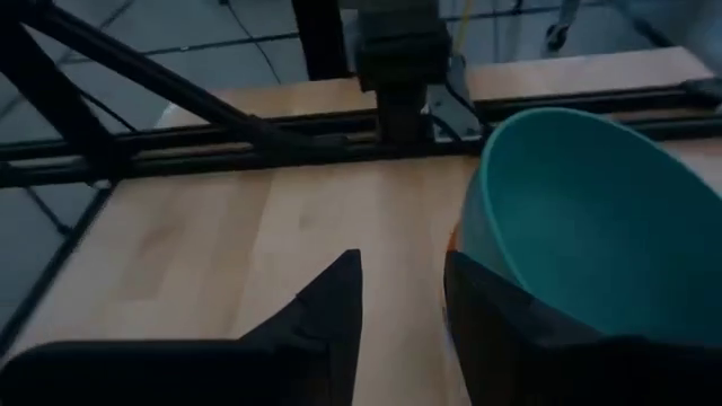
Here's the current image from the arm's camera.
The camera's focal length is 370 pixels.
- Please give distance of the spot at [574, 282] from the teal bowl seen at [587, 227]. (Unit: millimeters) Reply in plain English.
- The straight-line distance between the spot at [574, 282] and the teal bowl seen at [587, 227] is 34 millimetres.
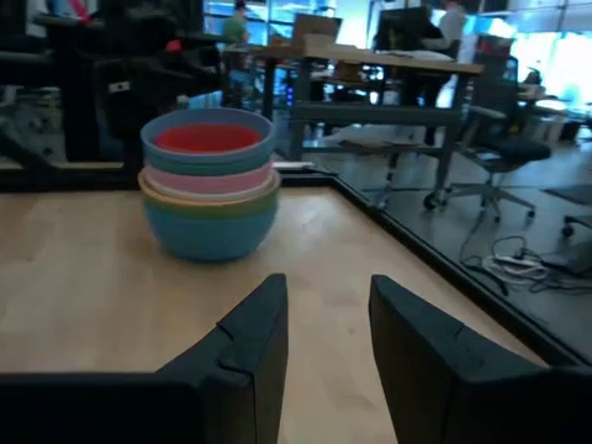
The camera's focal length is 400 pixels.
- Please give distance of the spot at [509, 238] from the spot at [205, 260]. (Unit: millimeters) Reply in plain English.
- The straight-line distance between the spot at [509, 238] and the spot at [205, 260] is 2559 millimetres.
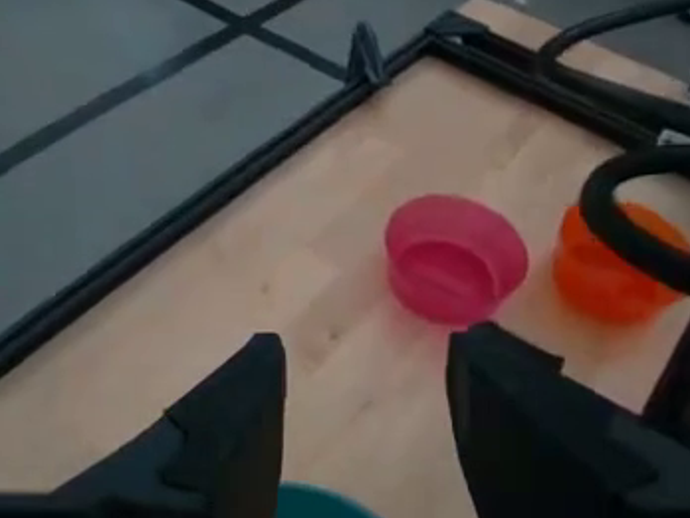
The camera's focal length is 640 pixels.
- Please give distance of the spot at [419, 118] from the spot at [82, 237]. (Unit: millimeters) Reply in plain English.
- The straight-line distance between the spot at [419, 118] and the spot at [82, 237] is 1032 millimetres.
